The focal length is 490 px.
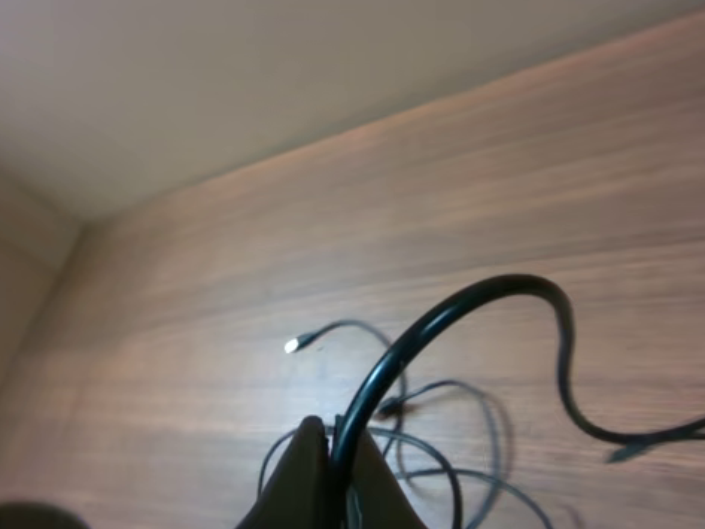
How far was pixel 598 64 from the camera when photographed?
1.490ft

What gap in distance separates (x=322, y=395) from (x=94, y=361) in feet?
1.329

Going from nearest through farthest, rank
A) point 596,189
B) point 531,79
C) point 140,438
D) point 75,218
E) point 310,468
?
point 310,468 < point 596,189 < point 531,79 < point 140,438 < point 75,218

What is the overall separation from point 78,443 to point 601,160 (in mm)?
650

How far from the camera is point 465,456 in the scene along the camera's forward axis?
1.112 ft

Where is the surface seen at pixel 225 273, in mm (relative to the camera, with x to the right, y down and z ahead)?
(-159, 11, 599)

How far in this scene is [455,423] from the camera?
35.4cm

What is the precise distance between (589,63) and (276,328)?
39.9 cm

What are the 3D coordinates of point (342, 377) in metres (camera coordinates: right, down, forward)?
(-0.010, 0.100, 0.427)

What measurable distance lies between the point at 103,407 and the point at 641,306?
59.0 cm

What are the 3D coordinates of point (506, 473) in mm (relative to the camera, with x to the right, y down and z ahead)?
(101, 137, 320)

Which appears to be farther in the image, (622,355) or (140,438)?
(140,438)

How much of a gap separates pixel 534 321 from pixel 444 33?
310 millimetres

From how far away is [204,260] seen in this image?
640mm

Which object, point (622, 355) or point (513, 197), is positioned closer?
point (622, 355)

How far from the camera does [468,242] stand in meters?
0.429

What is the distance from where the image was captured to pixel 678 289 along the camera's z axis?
0.323 m

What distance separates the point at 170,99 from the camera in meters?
0.629

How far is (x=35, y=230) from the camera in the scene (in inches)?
33.97

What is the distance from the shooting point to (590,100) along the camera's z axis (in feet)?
1.435

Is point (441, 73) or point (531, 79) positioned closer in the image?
point (531, 79)

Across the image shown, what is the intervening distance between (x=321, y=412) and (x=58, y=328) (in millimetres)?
571

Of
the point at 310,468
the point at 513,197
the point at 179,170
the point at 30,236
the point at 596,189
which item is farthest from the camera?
the point at 30,236
